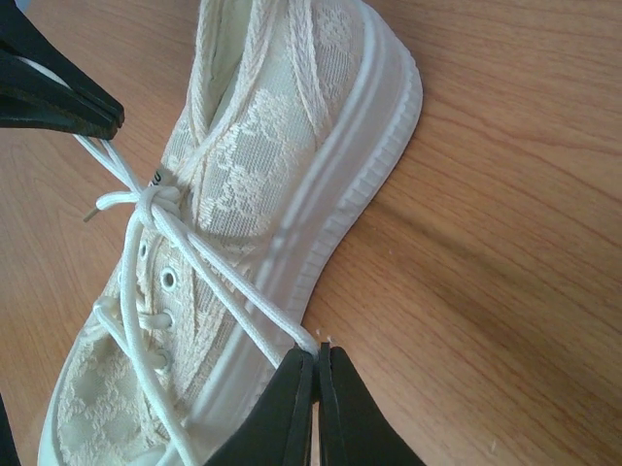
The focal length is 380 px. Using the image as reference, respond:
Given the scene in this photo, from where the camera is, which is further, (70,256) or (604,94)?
(70,256)

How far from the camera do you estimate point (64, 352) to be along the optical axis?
0.254 meters

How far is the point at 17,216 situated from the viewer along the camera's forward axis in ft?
1.117

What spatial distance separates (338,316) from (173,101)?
19.6 cm

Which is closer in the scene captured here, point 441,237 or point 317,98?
point 317,98

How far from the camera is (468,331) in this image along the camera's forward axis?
13.7 centimetres

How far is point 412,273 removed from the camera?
15.2 cm

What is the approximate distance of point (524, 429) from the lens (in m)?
0.121

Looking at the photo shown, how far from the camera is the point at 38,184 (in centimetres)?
33.5

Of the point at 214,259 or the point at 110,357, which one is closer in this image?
the point at 214,259

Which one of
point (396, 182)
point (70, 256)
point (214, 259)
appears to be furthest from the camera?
point (70, 256)

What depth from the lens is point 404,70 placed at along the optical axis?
152 mm

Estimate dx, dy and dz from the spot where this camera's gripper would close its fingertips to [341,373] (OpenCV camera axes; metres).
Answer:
(0.005, -0.006, -0.020)

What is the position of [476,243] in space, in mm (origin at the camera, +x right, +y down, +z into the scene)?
(62, 4, 143)

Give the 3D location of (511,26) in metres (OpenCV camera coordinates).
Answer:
(0.083, -0.086, 0.157)

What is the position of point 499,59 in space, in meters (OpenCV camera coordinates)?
(0.078, -0.071, 0.156)

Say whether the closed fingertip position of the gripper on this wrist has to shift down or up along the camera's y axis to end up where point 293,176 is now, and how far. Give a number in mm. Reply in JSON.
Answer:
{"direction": "up", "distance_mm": 53}

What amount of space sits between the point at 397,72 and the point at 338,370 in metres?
0.118

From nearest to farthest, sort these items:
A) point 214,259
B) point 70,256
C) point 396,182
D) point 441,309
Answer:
point 214,259, point 441,309, point 396,182, point 70,256

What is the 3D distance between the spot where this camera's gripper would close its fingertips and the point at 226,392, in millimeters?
61

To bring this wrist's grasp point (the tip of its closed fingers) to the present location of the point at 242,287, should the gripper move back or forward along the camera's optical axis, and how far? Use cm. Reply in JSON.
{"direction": "forward", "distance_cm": 1.9}

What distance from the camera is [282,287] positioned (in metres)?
0.148

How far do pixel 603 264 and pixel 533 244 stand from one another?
2.1 centimetres

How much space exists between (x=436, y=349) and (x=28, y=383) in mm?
282

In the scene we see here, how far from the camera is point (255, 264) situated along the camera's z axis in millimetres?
135

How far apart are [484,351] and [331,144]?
9.1 cm

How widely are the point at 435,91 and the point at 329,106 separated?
0.209 ft
